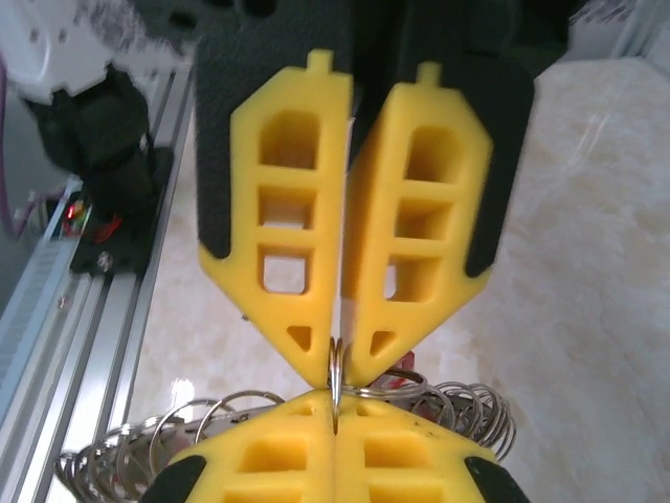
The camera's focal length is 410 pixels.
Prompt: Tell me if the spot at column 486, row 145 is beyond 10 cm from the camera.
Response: No

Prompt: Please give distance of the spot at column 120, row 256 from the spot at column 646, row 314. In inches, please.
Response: Roughly 18.8 in in a straight line.

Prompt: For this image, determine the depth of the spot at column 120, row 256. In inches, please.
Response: 15.5 in or so.

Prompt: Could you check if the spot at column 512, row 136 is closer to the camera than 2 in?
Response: No

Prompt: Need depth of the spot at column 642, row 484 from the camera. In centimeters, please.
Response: 26.9 cm.

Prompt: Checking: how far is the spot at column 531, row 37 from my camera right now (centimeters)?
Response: 9.5 cm or so.

